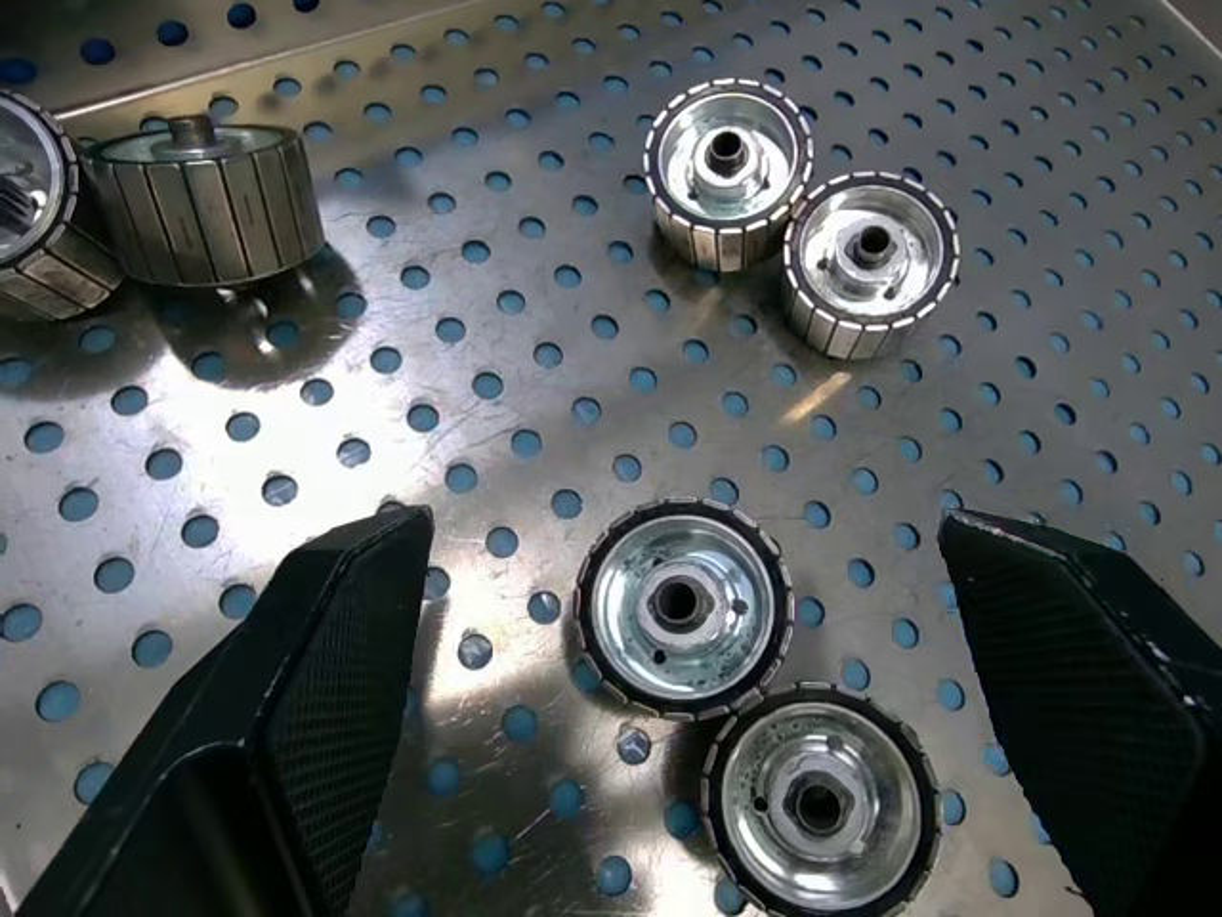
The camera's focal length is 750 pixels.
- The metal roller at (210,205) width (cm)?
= 3.3
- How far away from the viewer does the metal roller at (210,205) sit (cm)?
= 12.2
